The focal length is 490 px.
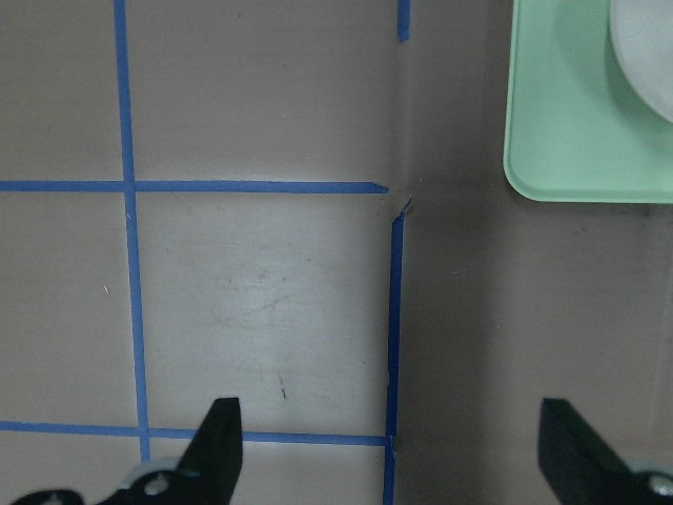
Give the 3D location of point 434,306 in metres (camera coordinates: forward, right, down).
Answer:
(0.439, 0.084, 0.050)

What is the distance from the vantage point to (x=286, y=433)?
464mm

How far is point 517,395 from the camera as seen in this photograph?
448 mm

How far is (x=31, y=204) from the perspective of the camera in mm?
442

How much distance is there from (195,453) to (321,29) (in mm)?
374

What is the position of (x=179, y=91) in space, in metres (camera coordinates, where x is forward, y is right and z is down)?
(0.420, -0.140, -0.139)

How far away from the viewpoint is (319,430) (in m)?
0.462

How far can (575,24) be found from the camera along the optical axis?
39.4 centimetres

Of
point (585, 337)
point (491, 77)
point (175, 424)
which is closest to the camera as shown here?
point (491, 77)

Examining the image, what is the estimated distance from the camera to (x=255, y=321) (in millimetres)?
449

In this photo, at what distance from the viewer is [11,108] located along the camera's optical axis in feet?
1.409

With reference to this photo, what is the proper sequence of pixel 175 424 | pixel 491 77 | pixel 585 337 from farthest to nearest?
pixel 175 424
pixel 585 337
pixel 491 77

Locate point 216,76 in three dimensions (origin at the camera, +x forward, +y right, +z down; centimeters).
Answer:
(41.7, -10.7, -15.0)

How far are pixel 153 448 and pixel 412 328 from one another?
0.279 m

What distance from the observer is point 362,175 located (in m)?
0.424

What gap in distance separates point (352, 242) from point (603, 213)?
0.218 metres

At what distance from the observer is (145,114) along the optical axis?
42.5 cm

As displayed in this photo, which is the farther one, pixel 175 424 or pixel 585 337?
pixel 175 424

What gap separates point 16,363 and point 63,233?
0.458ft

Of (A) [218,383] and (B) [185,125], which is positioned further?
(A) [218,383]

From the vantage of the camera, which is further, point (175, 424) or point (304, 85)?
point (175, 424)

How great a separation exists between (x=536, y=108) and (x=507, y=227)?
10.2cm

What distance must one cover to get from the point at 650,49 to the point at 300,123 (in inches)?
11.50
